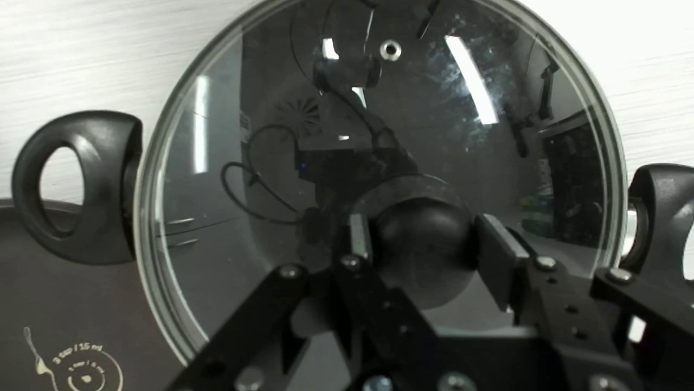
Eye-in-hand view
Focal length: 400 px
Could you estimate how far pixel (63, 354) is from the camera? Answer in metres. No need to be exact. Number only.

0.33

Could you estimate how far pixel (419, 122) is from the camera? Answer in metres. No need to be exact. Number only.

0.21

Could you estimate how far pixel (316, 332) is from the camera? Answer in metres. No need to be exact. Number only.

0.12

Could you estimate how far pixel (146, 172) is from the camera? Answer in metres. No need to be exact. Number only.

0.20

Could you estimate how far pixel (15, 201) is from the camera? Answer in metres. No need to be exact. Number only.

0.20

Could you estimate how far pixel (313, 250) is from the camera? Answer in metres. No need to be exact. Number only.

0.21

